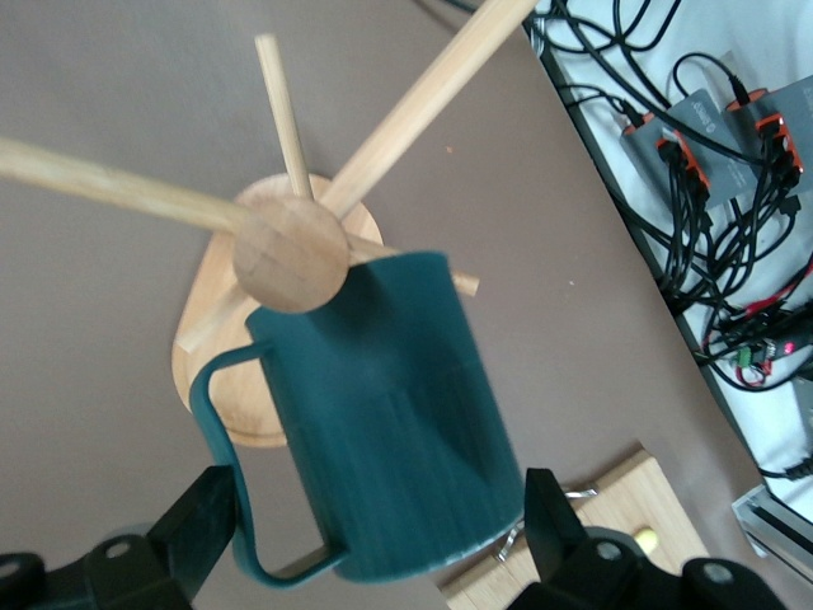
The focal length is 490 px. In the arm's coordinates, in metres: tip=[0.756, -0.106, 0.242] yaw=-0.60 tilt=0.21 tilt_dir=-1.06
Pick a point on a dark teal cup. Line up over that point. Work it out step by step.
Dark teal cup: at (399, 444)
Spot straight below the gripper: (379, 496)
Offset right in the picture ≈ 0.005 m
Offset up in the picture ≈ 0.029 m
Picture right, in the arm's axes = (cos(yaw), sin(yaw)) = (cos(-0.60), sin(-0.60)) = (0.825, -0.565)
Picture up, in the arm's axes = (-sin(yaw), cos(yaw)) = (0.565, 0.825)
Move = offset right × picture right + offset up × picture up = 0.005 × (0.825, -0.565) + 0.029 × (0.565, 0.825) = (0.021, 0.021) m
Goal = tip + move = (0.756, -0.106) + (0.021, 0.021) = (0.777, -0.085) m
Length of the move = √(0.021² + 0.021²) = 0.030 m
Lined up already (within 0.02 m)? 0.030 ≥ 0.02, so no
